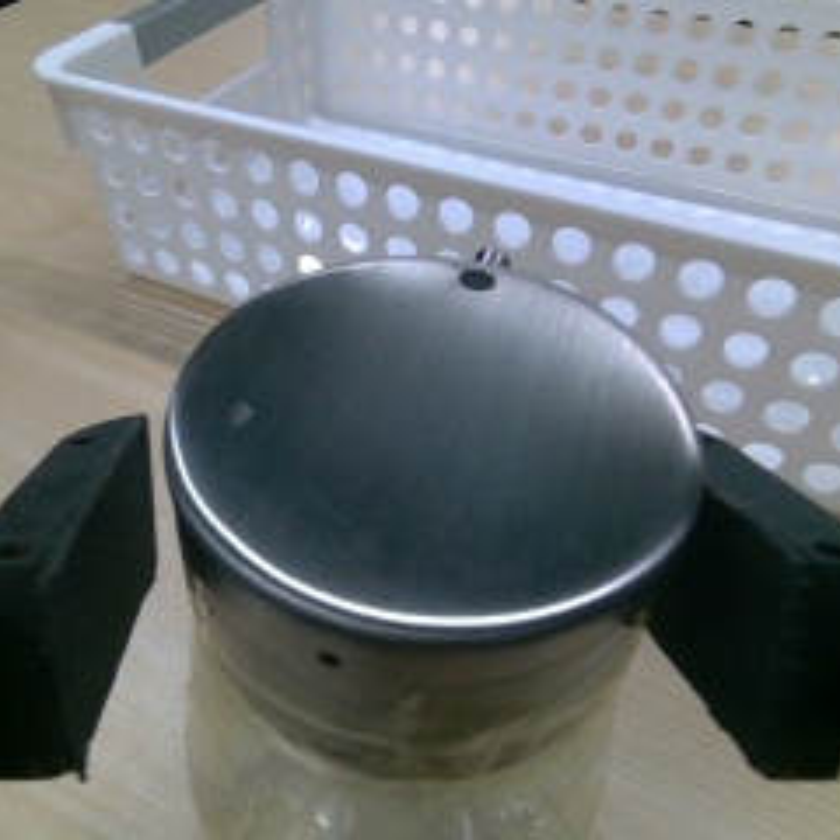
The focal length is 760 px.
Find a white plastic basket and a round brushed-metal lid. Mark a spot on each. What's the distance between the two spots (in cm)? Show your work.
White plastic basket: pixel (708, 152), depth ~ 29.0 cm
Round brushed-metal lid: pixel (435, 446), depth ~ 6.2 cm
Offset across the image ~ 17.7 cm
Depth offset = 29.0 - 6.2 = 22.8 cm
Straight-line distance = sqrt(offset across the image**2 + depth offset**2) = sqrt(17.7**2 + 22.8**2) = 28.9 cm
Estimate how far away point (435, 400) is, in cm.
6.5
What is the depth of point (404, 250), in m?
0.197
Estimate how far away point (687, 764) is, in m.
0.151
